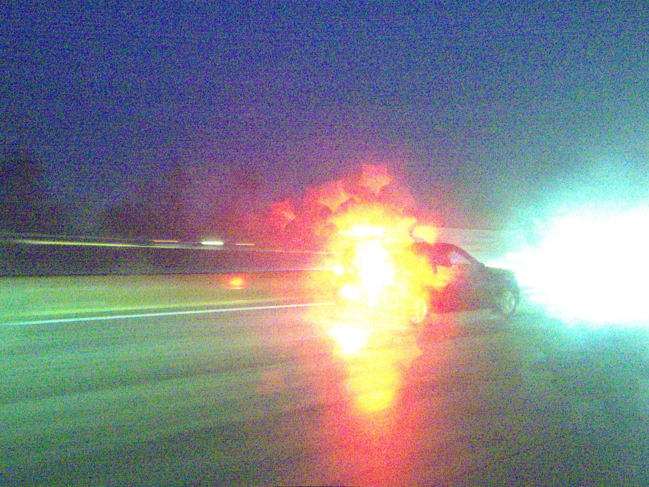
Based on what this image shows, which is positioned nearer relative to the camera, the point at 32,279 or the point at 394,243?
the point at 32,279

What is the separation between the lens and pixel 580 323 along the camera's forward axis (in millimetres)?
8080

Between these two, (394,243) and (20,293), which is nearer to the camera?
(20,293)

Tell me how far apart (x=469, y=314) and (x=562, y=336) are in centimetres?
221

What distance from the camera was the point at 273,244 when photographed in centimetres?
696

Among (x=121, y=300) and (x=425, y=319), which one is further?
(x=121, y=300)

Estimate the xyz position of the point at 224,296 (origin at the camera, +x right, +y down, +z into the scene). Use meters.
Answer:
(-2.72, 1.39, 10.78)

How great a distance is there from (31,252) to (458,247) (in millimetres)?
38881

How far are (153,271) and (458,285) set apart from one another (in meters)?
7.32

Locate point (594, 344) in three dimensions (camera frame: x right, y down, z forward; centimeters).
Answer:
(429, 154, 640)

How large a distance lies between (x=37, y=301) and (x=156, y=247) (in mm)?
37114

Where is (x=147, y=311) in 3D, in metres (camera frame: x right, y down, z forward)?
(-3.89, 1.42, 8.68)

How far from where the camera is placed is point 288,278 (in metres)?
6.55

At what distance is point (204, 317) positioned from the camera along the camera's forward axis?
25.7ft

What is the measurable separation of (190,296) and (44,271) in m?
3.24

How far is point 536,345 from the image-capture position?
6163 mm

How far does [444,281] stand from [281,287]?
3.83 meters

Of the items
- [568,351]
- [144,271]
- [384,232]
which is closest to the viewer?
[568,351]

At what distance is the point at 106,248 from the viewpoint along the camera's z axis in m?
40.2

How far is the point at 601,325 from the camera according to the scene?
26.2 feet

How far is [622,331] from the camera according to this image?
738 centimetres

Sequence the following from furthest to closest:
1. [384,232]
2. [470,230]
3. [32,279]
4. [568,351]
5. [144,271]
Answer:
1. [470,230]
2. [384,232]
3. [144,271]
4. [32,279]
5. [568,351]

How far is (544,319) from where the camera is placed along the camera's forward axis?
826 centimetres
